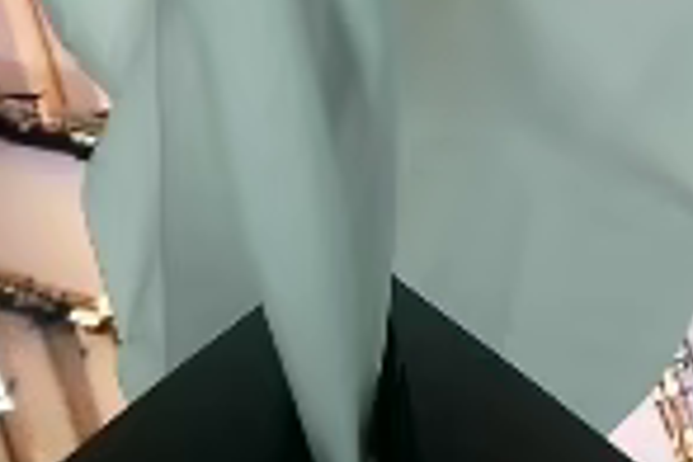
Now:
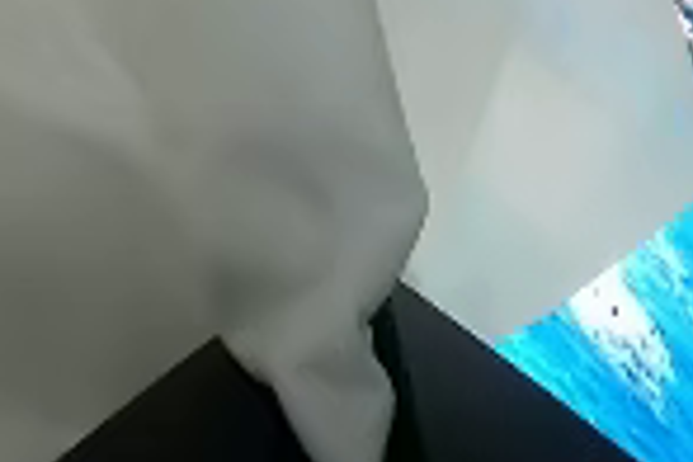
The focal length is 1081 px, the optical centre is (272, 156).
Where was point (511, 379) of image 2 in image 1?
on the gripper
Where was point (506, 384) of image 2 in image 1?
on the gripper
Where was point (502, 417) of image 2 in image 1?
on the gripper
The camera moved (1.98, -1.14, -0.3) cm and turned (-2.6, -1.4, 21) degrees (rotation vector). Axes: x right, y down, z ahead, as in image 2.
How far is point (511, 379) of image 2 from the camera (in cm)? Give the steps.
Match in image 1: it moves with the camera, so can't triangulate
Depth by eye: about 13.0 cm
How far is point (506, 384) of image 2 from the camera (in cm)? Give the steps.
Match in image 1: it moves with the camera, so can't triangulate
Depth by eye: about 12.8 cm
